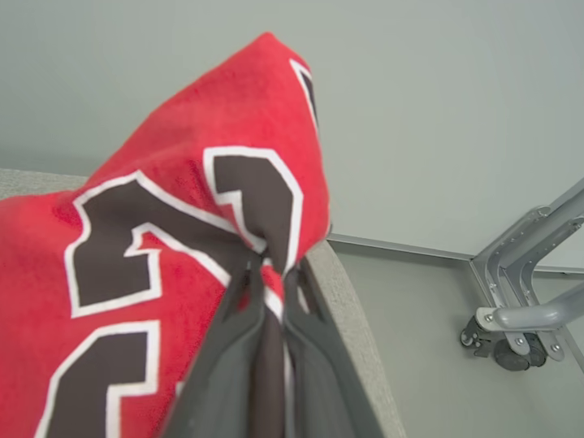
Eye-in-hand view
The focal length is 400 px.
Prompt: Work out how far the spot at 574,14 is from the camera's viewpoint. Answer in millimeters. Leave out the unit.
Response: 491

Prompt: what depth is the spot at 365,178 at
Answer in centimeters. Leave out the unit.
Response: 65

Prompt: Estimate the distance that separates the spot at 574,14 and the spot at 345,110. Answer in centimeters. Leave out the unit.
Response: 29

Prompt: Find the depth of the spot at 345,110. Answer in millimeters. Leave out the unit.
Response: 543

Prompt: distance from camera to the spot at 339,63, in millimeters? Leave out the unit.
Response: 489

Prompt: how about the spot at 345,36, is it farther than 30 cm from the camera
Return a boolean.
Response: true

